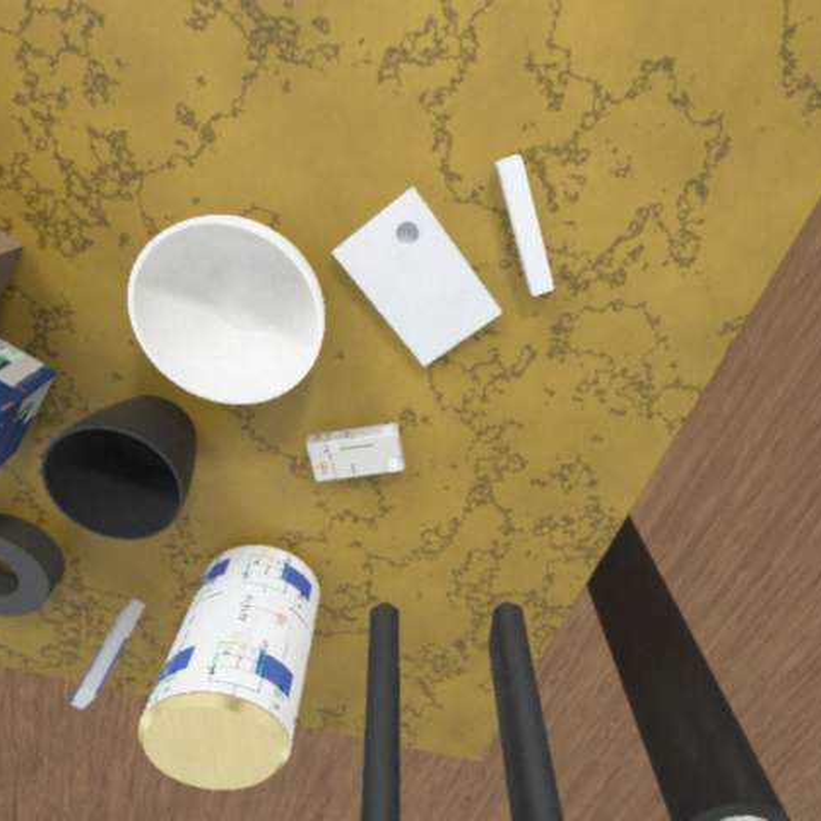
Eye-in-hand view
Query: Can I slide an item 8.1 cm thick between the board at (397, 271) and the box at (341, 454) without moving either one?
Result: no
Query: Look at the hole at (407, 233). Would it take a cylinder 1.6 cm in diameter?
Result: no
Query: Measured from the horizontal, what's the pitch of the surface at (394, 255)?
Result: approx. 0 degrees
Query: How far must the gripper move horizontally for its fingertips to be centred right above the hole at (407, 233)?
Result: approx. 4.8 cm
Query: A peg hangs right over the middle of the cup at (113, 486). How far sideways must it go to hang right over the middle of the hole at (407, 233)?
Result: approx. 17.9 cm
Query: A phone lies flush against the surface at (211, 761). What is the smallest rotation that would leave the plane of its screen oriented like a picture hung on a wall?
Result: approx. 90 degrees
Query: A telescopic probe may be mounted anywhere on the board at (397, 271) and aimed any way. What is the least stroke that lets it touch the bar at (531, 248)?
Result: approx. 1.7 cm
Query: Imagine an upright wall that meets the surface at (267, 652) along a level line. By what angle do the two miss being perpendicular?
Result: approx. 90 degrees
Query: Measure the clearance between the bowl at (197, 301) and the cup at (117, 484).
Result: approx. 2.8 cm
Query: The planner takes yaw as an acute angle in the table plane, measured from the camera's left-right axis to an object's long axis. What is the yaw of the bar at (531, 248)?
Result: approx. 70 degrees
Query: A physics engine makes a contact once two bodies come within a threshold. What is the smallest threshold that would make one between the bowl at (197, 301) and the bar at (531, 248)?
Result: approx. 9.1 cm
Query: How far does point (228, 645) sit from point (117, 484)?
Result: approx. 10.6 cm
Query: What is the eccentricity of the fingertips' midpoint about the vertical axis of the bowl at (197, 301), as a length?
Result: approx. 9.0 cm
